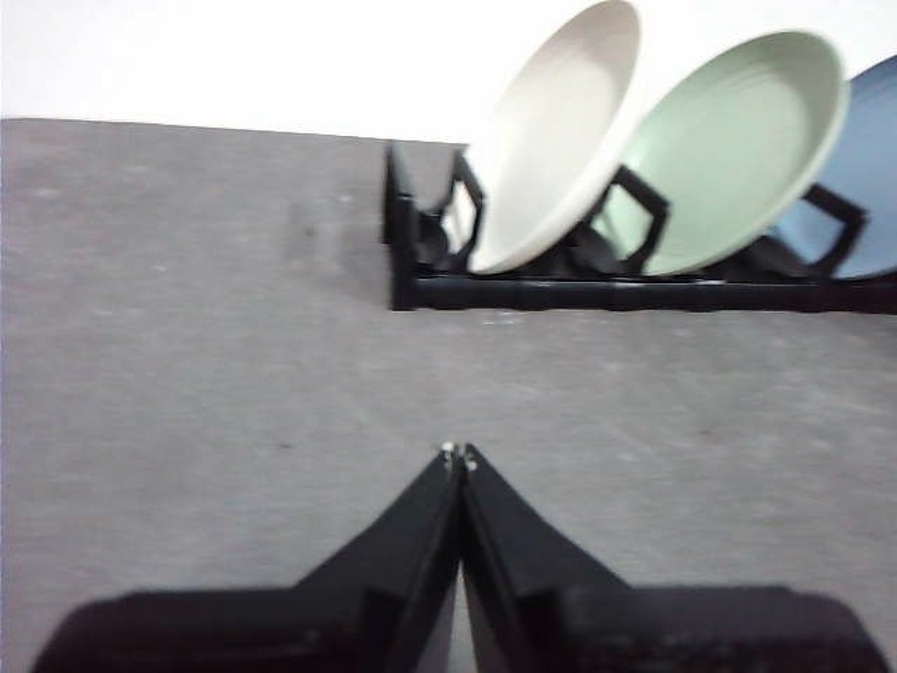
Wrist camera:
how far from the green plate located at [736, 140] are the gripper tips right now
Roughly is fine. Around 43 cm.
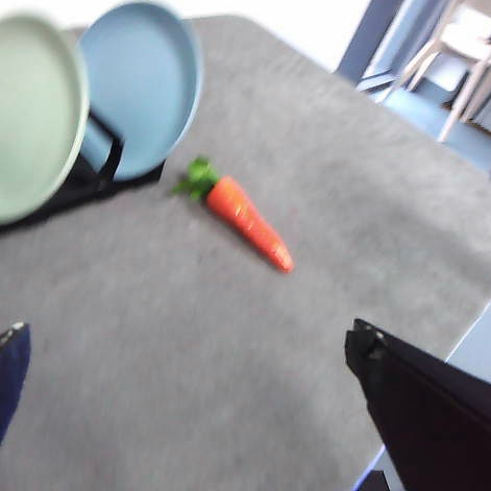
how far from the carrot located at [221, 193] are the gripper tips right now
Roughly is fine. Around 44 cm.
